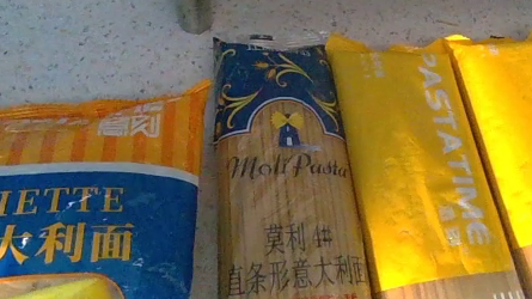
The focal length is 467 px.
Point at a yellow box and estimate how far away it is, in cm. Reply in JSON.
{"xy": [434, 196], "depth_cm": 25.5}
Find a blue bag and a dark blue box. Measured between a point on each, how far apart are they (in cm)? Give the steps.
Blue bag: pixel (65, 221), depth ≈ 18.7 cm
Dark blue box: pixel (293, 258), depth ≈ 22.3 cm
Offset across the image ≈ 9.3 cm
Depth offset = 22.3 - 18.7 = 3.6 cm
Straight-line distance = √(offset across the image² + depth offset²) = √(9.3² + 3.6²) = 10.0 cm
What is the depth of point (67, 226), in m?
0.186
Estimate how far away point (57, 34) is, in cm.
29.3
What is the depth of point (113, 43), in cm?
29.6
